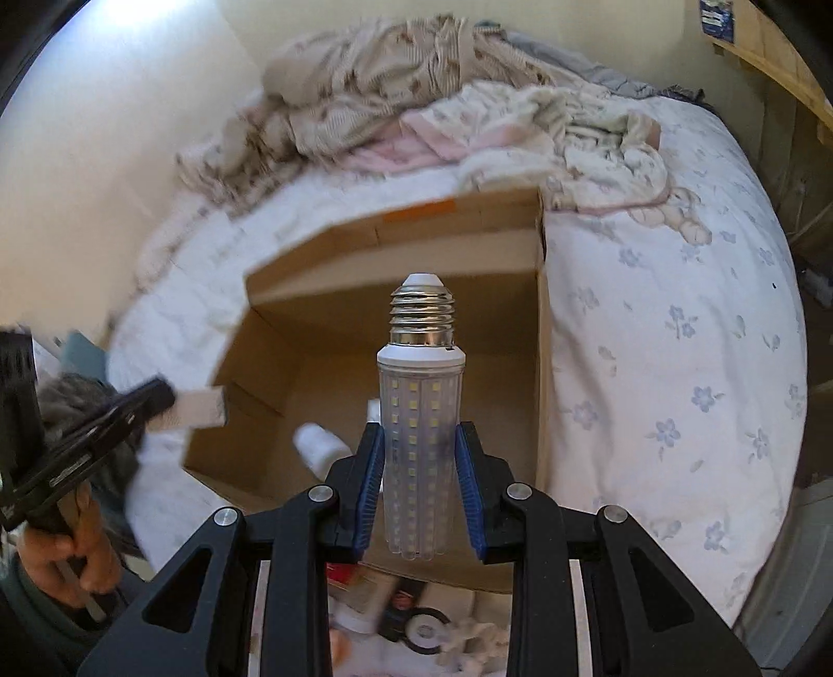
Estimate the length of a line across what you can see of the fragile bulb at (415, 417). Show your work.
Physical size ≈ 3.0 cm
Edges: (380, 417), (459, 417)
Apparent size = 459 − 380 = 79 px
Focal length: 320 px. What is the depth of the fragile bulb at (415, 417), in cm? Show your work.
Distance = focal length × physical size ÷ apparent size = 320 × 3.0 ÷ 79 = 12.2 cm
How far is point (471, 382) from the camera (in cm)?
26.8
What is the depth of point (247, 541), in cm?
6.2
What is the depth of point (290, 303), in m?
0.290
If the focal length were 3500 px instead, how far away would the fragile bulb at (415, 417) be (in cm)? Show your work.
Distance = focal length × physical size ÷ apparent size = 3500 × 3.0 ÷ 79 = 132.9 cm
